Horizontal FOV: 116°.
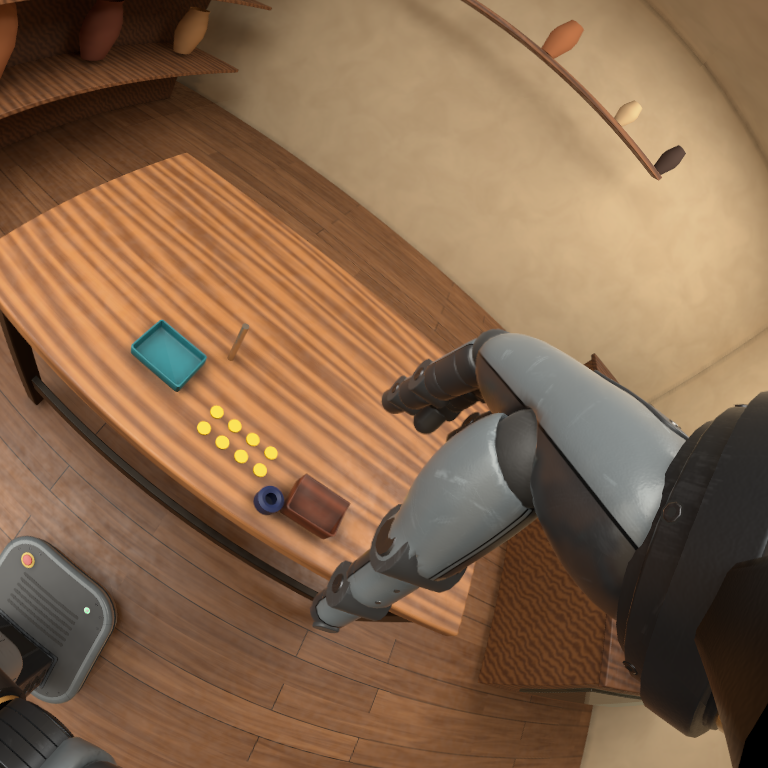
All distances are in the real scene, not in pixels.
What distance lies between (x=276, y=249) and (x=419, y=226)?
94.40 inches

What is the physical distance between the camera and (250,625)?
3.929 ft

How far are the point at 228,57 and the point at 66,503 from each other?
3878 millimetres

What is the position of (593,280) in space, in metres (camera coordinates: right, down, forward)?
(1.879, -0.928, 2.969)

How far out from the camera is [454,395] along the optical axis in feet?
0.528

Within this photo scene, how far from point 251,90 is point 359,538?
12.595 ft

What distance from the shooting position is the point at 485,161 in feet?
8.679

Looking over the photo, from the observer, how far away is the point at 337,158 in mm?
2996

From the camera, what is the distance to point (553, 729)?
1.590 meters

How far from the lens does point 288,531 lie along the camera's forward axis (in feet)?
2.431

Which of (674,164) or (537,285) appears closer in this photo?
(674,164)

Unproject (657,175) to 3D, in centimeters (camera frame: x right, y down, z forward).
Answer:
(173.1, -132.0, 171.0)

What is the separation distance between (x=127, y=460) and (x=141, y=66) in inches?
97.58

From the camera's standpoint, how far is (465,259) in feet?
10.792

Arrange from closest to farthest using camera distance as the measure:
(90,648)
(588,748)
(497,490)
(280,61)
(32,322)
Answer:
(497,490)
(32,322)
(90,648)
(588,748)
(280,61)

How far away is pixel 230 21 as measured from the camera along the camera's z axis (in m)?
2.199

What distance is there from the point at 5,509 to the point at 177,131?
2961mm

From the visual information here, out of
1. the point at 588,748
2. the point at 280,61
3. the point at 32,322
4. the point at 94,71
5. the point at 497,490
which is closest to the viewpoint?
the point at 497,490

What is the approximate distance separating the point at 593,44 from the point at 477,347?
3.298 meters

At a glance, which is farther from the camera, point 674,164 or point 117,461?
point 674,164

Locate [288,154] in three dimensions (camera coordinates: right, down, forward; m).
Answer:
(-0.892, -2.143, 3.028)

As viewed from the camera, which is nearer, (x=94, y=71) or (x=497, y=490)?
(x=497, y=490)

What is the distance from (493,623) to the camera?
5.711 ft
